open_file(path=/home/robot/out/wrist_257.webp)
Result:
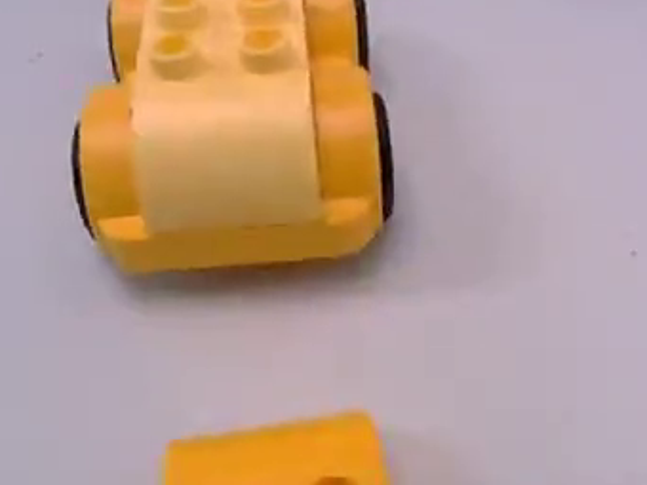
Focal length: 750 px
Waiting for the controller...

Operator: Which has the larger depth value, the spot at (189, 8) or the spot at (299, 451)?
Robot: That's the spot at (189, 8).
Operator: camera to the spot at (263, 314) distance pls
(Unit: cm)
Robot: It's roughly 15.0 centimeters from the lens.
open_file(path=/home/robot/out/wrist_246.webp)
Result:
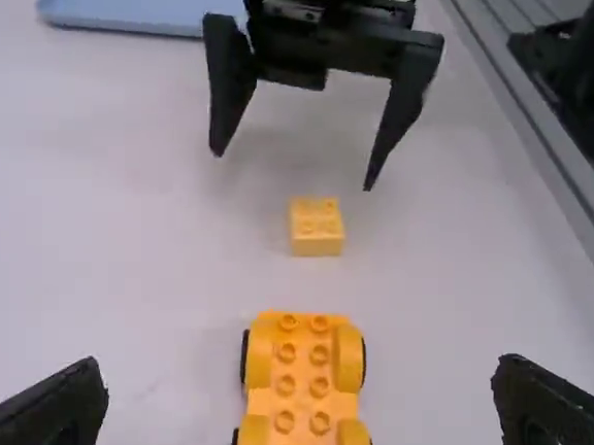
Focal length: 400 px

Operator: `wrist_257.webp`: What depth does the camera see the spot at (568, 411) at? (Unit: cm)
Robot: About 13.1 centimeters.
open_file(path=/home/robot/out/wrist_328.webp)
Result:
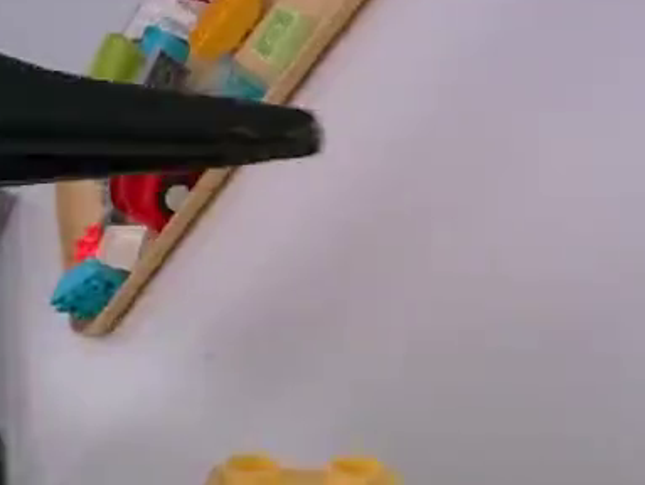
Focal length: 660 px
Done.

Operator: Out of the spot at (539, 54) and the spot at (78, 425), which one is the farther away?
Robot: The farther one is the spot at (78, 425).
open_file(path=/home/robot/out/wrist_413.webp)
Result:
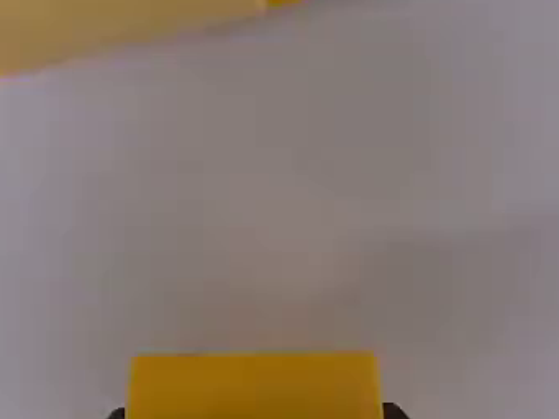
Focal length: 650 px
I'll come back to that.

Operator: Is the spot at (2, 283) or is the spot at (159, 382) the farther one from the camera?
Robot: The spot at (2, 283) is the more distant one.
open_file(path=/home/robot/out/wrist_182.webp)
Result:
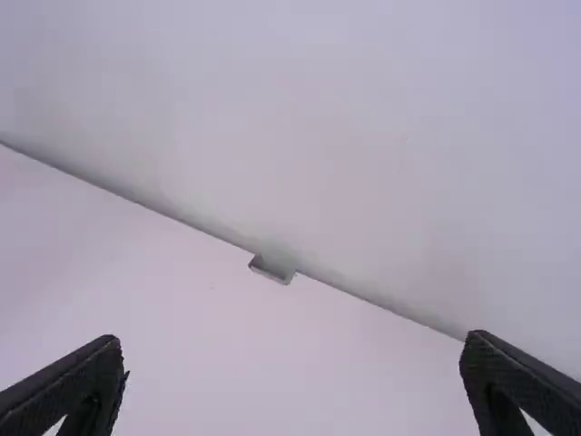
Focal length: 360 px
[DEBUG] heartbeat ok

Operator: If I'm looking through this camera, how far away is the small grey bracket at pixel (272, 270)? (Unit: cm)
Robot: Close to 52.0 centimeters.
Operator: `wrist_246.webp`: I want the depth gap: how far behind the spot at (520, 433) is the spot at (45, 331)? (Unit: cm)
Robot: Something like 13.3 centimeters.
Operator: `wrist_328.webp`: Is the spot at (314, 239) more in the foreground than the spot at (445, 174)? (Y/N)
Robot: N
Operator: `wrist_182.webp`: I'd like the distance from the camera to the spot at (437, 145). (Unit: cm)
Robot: Roughly 36.6 centimeters from the viewpoint.
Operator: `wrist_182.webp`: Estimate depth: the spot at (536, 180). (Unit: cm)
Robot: 34.5 centimeters.
